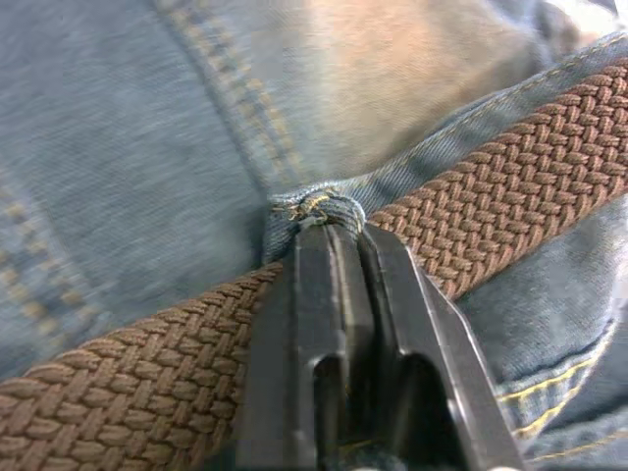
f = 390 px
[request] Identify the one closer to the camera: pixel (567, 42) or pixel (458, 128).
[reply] pixel (458, 128)
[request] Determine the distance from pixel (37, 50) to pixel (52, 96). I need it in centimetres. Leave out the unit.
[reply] 1.3
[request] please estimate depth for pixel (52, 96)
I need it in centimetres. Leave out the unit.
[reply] 9.1
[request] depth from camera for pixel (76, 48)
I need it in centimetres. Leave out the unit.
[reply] 9.8
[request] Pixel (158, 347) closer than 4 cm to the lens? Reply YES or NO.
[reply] NO
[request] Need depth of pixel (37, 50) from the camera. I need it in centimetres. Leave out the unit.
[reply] 9.3
